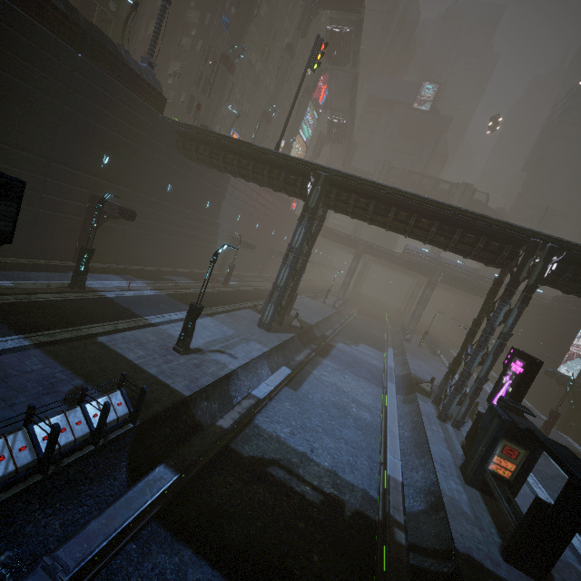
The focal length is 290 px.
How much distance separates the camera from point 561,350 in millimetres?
32281

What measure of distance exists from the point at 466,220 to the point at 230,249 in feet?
86.2

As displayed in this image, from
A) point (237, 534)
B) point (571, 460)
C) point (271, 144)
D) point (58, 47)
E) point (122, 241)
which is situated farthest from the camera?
point (271, 144)

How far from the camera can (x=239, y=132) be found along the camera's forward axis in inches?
1917

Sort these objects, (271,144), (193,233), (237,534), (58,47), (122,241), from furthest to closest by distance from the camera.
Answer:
(271,144), (193,233), (122,241), (58,47), (237,534)

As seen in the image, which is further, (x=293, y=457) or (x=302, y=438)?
(x=302, y=438)

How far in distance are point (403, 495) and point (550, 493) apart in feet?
32.9

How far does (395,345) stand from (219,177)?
101ft

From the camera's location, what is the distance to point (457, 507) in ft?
35.5

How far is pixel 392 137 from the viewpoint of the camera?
74188mm

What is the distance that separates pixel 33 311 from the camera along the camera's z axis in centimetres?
1241

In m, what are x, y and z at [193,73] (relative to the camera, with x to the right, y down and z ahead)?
(-11.29, -25.29, 33.94)

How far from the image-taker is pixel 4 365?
9.00m

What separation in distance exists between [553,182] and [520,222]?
1039 cm

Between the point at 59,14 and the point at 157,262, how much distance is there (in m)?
17.1

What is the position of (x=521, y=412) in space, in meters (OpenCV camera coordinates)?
(10.58, 5.59, 13.30)

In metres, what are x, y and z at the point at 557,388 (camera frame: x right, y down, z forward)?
(27.70, 10.11, 30.09)

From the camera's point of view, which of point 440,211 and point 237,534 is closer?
point 237,534

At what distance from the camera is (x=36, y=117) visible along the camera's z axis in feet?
50.5

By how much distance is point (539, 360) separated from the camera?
13.2 metres

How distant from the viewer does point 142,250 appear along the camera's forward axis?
82.9 feet

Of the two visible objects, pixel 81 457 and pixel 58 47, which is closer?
pixel 81 457

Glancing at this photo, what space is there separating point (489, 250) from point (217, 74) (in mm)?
30882
